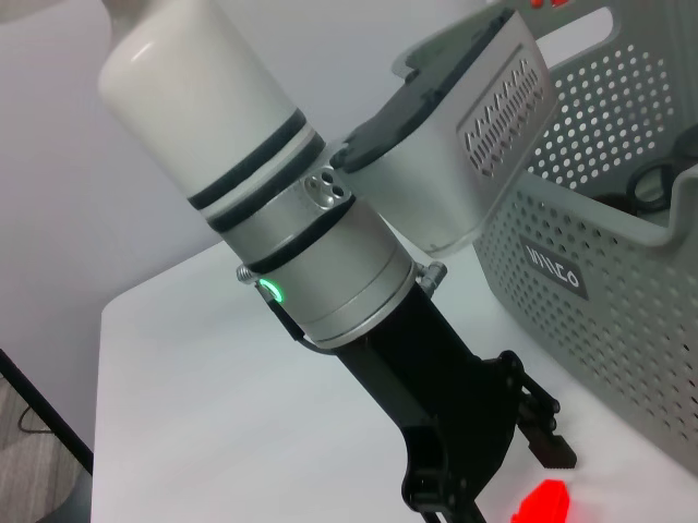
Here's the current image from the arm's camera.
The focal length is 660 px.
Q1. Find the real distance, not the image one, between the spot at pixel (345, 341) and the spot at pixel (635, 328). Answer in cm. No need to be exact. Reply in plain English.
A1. Roughly 13 centimeters in a straight line.

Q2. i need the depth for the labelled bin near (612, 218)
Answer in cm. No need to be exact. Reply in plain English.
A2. Around 26 centimeters.

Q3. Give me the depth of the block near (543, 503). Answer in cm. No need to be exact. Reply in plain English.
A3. Estimated at 34 centimeters.

